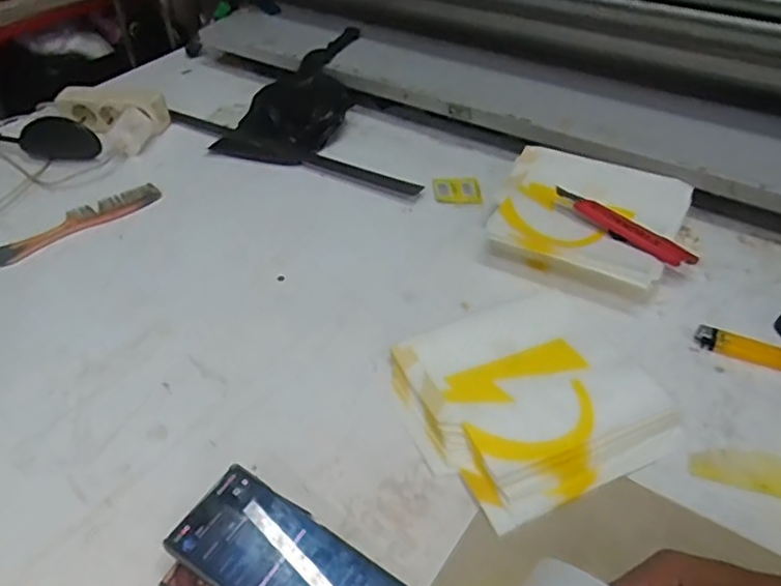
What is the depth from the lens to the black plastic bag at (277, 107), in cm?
94.6
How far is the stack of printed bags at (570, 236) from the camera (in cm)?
70.1
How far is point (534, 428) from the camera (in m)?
0.536
